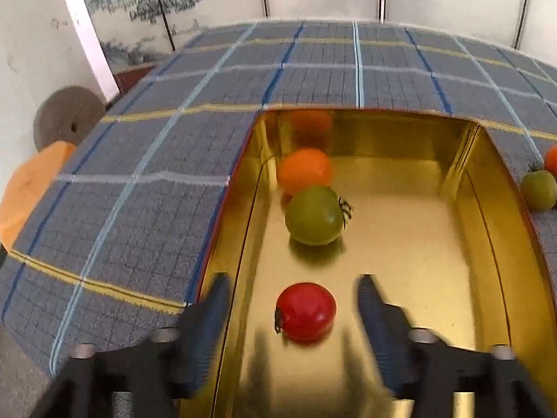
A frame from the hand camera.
Identify the direction, left or right, in which the green fruit located at <538, 188> must move to be horizontally centred in the picture. left
I need to know whether the green tomato located at <315, 214> is too wide for fingers that open to 6 centimeters. Is it? (yes/no) No
To reach the green fruit located at <538, 188>, which way would the green tomato located at <315, 214> need to slide across the image, right or left? right
Which side of the round red tomato located at <305, 307> is the green fruit located at <538, 188> on in the image, left or right? right
In image coordinates, must the green fruit located at <538, 188> move up or down to reach the round red tomato located at <305, 307>? down
Which direction in the image, down or up, should the round red tomato located at <305, 307> be moved toward the green tomato located at <315, 214>? up
